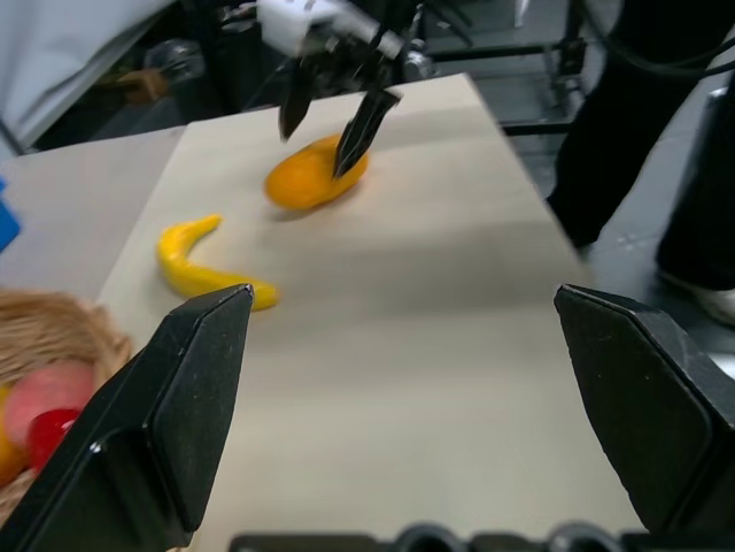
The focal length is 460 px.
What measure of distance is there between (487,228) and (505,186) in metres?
0.058

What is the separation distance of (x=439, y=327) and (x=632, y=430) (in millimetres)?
225

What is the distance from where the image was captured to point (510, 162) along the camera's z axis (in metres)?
0.422

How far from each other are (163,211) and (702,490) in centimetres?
49.9

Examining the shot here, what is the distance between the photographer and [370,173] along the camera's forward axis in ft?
1.477

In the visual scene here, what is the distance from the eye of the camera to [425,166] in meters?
0.442

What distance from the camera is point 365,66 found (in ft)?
1.049

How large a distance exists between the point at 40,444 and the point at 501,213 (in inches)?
13.35

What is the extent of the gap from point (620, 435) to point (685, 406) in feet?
0.060

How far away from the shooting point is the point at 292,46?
0.983 ft

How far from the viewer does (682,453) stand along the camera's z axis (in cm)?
6.4

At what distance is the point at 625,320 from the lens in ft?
0.253

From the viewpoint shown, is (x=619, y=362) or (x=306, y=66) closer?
(x=619, y=362)

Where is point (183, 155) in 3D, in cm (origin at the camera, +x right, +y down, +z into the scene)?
(-23.2, -15.4, 56.8)

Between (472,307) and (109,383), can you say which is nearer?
(109,383)

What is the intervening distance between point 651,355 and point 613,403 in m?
0.015

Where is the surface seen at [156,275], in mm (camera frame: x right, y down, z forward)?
(-185, -2, 396)

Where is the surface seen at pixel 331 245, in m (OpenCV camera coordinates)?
(-0.030, -0.027, 0.380)

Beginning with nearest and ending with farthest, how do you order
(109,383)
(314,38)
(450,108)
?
(109,383) → (314,38) → (450,108)

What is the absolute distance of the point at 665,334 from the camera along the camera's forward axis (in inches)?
2.82

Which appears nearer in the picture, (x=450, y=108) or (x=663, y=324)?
(x=663, y=324)

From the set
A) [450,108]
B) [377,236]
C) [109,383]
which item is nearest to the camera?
[109,383]

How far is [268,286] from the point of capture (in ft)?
1.091
